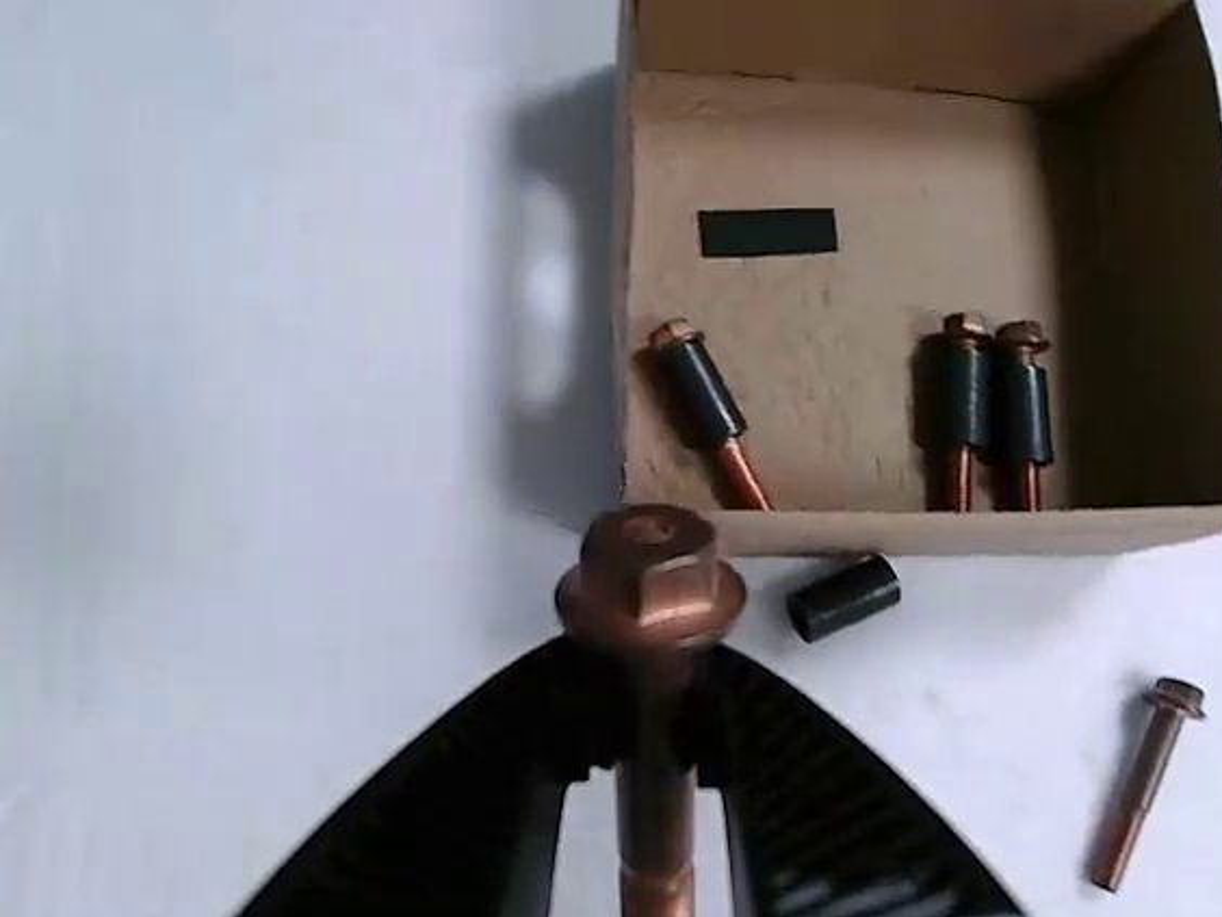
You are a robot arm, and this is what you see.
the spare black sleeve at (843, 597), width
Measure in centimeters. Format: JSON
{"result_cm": 1.8}
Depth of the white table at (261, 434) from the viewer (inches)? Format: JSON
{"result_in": 12.3}
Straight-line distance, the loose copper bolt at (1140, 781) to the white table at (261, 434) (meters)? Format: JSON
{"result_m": 0.306}
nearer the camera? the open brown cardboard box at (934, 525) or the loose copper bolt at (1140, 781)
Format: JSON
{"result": "open brown cardboard box"}
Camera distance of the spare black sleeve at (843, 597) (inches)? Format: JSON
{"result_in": 12.3}
